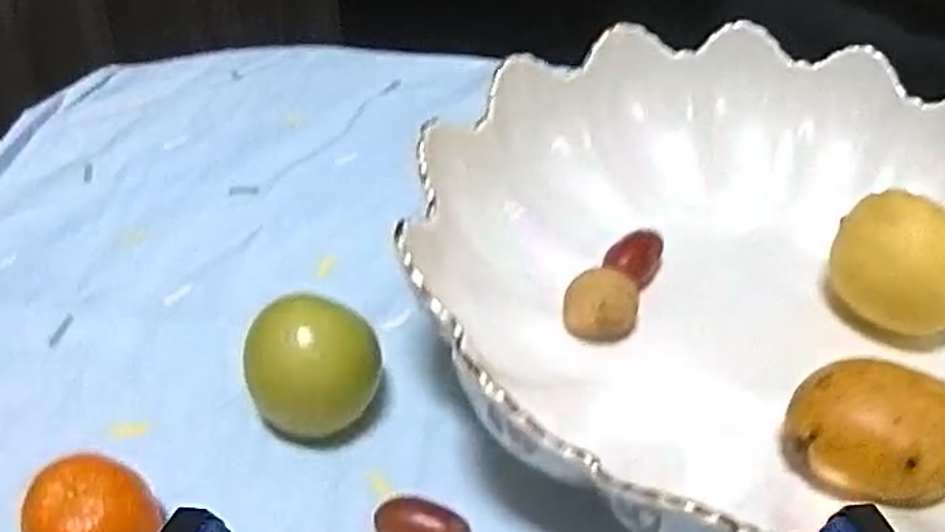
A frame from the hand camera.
Is a leftward sweep from the image centre the one that risks meeting the green fruit seen at (311, 368)? Answer: yes
Which way should the gripper drift, right or left, to steer clear of the bowl seen at (731, 123)? Answer: left
